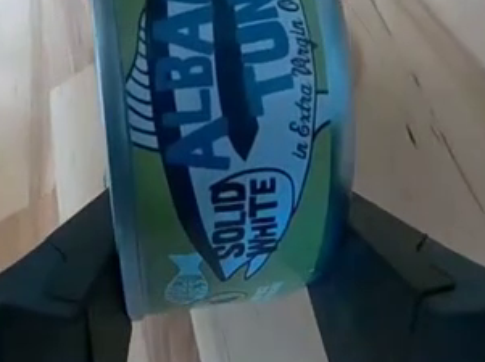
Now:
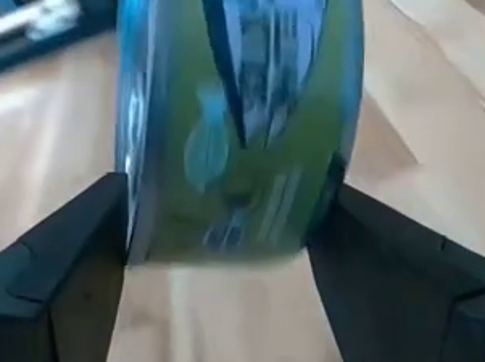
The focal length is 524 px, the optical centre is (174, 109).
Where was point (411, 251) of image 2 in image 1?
on the gripper
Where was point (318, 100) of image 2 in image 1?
moved
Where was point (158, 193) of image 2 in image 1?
moved
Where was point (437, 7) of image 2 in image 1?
out of view
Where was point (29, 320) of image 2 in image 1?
on the gripper
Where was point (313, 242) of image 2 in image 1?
on the gripper
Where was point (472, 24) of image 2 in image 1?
out of view
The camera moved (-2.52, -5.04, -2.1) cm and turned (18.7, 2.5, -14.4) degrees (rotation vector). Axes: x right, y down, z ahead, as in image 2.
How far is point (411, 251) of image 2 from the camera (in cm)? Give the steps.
In image 1: it moves with the camera, so can't triangulate
Depth ≈ 7.0 cm
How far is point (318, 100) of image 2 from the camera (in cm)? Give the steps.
In image 1: it moved, so can't triangulate
Depth ≈ 7.9 cm
